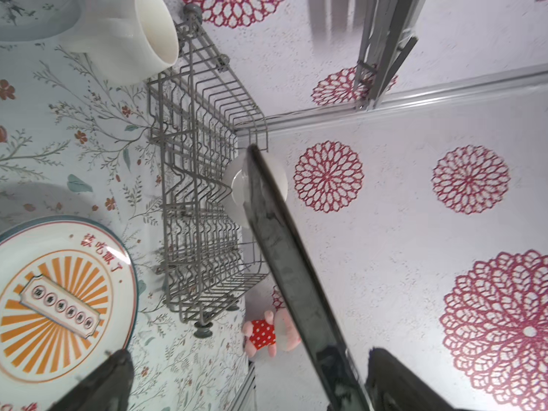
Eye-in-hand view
How far is the round white plate at (34, 312) in front of your fingers, counting only the gripper's forward direction?
3.7 in
Find the left/right offset of the round white plate at (34, 312) relative to the tips of the gripper.
7.5 in left
